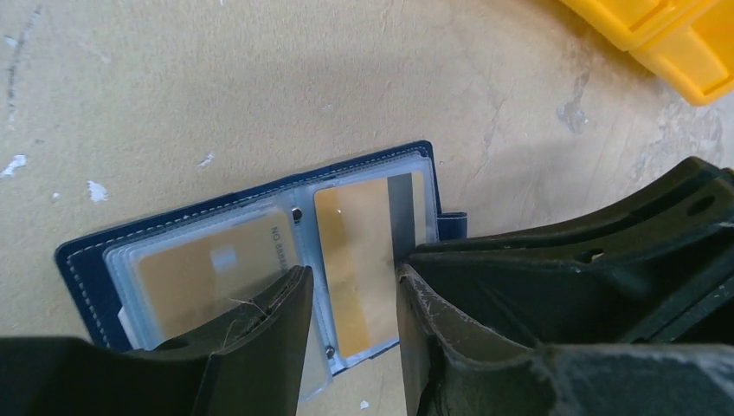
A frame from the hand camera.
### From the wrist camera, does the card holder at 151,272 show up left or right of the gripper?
left

